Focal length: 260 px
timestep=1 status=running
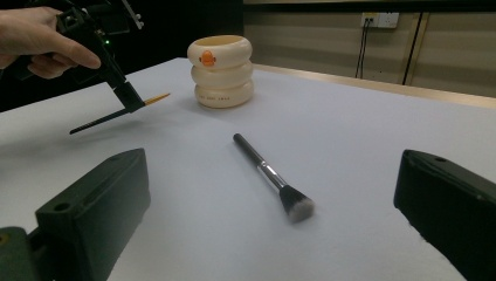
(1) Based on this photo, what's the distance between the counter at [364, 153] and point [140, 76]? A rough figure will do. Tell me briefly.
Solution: Looks like 53 centimeters.
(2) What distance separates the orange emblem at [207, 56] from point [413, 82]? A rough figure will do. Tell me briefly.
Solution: Around 136 centimeters, point to point.
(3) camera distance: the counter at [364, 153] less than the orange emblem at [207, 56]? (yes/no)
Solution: Yes
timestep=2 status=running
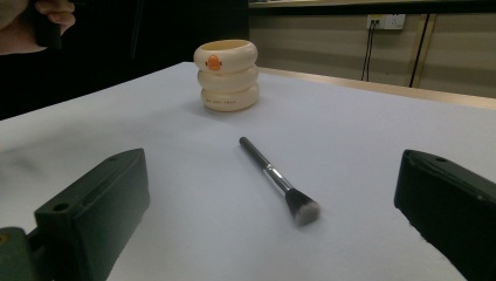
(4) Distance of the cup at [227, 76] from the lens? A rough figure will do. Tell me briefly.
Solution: 38 centimeters from the camera.
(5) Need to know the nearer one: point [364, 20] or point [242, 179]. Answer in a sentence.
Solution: Point [242, 179] is the nearer one.
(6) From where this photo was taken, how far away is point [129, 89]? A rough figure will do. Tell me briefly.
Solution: Maybe 57 centimeters.
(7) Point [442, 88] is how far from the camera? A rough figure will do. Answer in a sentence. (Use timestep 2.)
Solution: The depth is 128 centimeters.
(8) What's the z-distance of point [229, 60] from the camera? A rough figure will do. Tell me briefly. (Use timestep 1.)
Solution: 37 centimeters, roughly.
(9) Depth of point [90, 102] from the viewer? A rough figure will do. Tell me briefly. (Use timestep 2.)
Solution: About 53 centimeters.
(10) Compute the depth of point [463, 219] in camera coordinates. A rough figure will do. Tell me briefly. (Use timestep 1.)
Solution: Around 7 centimeters.
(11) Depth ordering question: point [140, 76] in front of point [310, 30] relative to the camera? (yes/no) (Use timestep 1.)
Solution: Yes
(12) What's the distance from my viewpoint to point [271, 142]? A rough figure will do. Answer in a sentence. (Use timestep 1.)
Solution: That's 32 centimeters.
